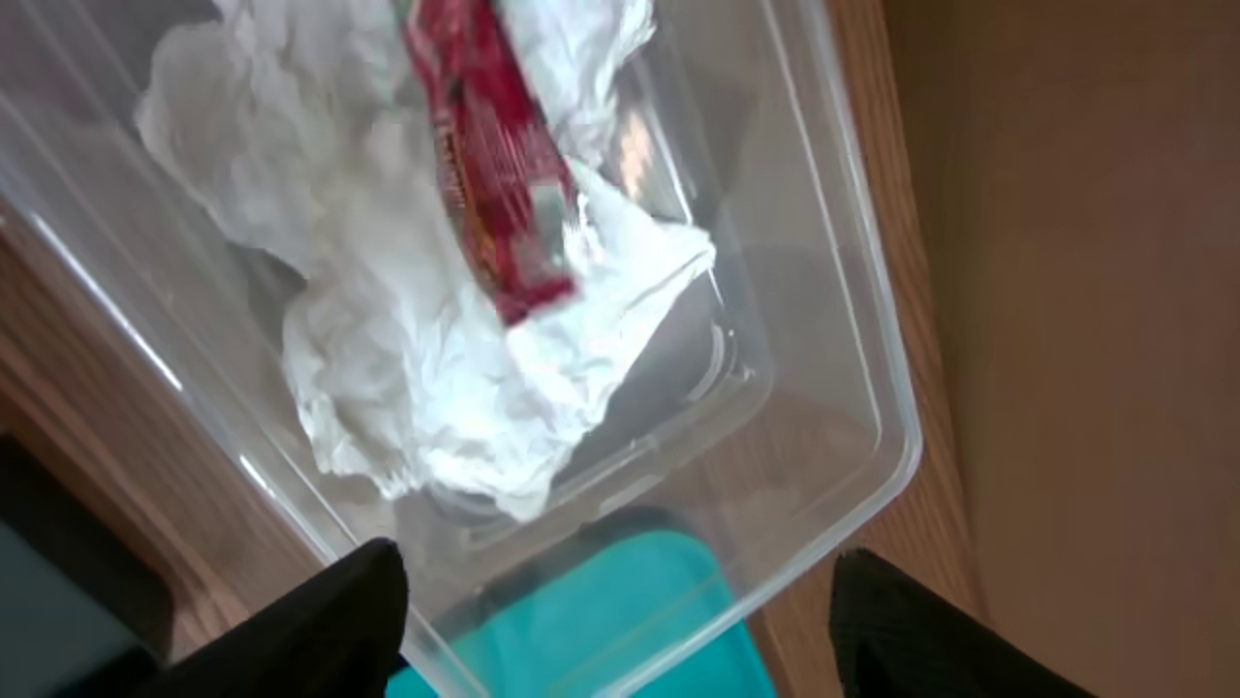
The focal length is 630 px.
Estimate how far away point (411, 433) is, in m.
0.242
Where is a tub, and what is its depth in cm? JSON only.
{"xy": [851, 388], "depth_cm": 25.0}
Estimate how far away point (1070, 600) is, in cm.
37.9
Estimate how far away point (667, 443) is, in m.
0.313
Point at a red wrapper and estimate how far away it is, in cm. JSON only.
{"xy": [493, 165], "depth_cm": 21.7}
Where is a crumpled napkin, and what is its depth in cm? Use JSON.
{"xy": [446, 388], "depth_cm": 24.4}
